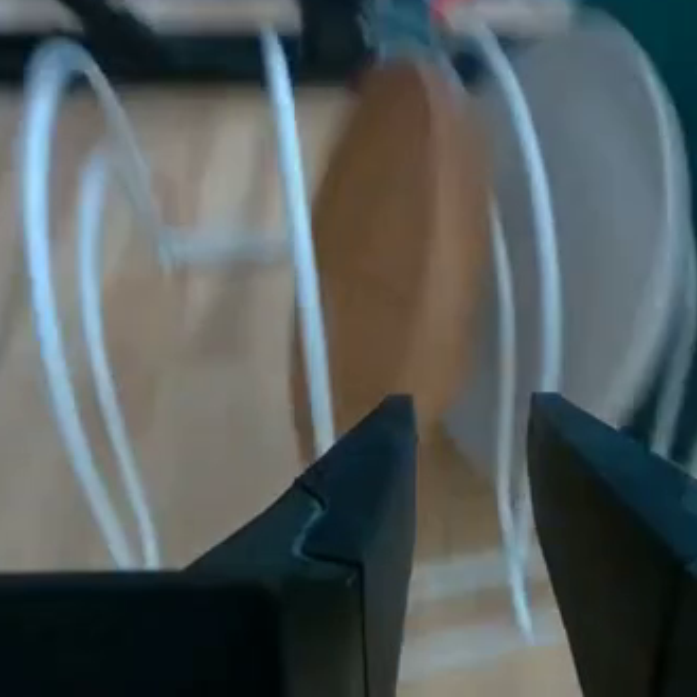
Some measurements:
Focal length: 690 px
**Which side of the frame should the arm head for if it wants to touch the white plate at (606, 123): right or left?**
Right.

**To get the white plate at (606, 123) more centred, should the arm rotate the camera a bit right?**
Yes.

